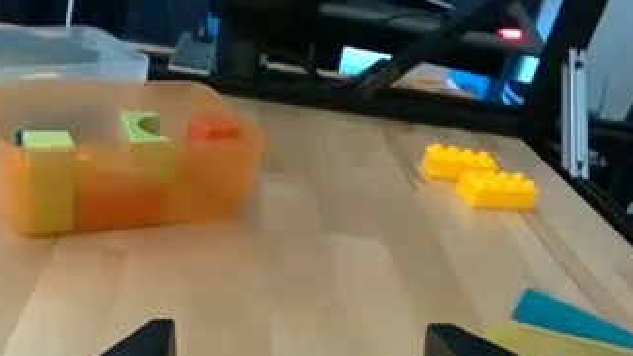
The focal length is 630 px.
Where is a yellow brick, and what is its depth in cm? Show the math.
Position in the image: (448, 160)
Edge pixels: (423, 160), (495, 166)
Apparent size = sqrt((495 - 423)^2 + (166 - 160)^2) = 72 px
True size: about 6.7 cm
Depth = focal length * true size / apparent size = 630 * 6.7 / 72 = 58.6 cm
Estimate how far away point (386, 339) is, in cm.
37.9
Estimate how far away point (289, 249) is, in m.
0.454
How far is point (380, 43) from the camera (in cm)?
101.1
